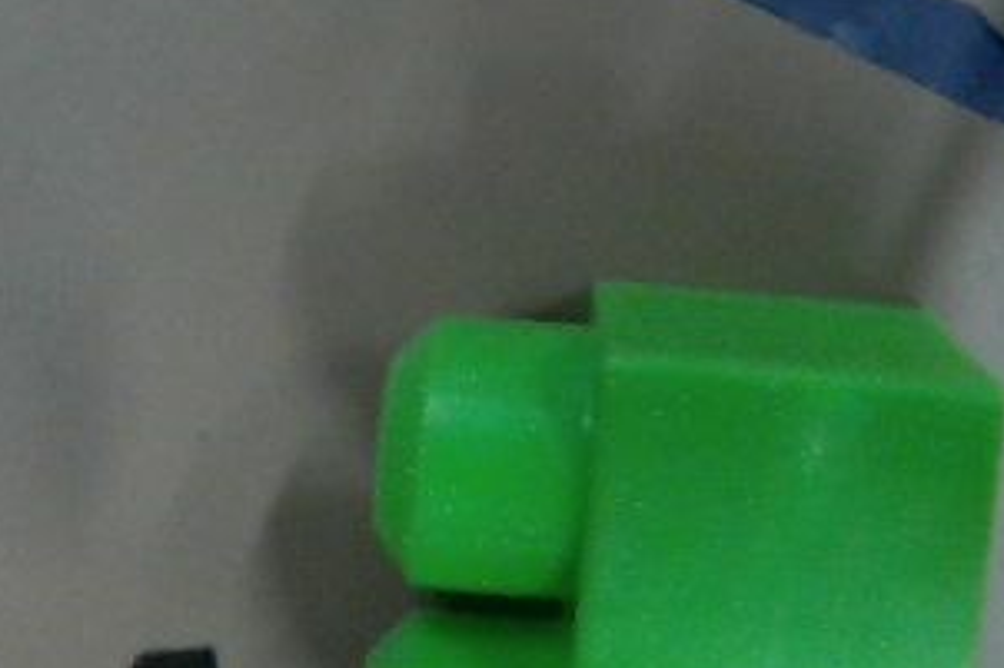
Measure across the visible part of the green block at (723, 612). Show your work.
Physical size ≈ 5.2 cm
Edge pixels: (421, 587), (975, 634)
Apparent size = √((975 - 421)² + (634 - 587)²) = 556 px
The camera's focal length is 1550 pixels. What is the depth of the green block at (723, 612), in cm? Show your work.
Depth = focal length · physical size / apparent size = 1550 · 5.2 / 556 = 14.5 cm
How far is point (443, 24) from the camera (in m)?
0.168
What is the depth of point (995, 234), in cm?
17.2
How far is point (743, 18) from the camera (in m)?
0.169
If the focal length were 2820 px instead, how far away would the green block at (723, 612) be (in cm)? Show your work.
Depth = focal length · physical size / apparent size = 2820 · 5.2 / 556 = 26.4 cm
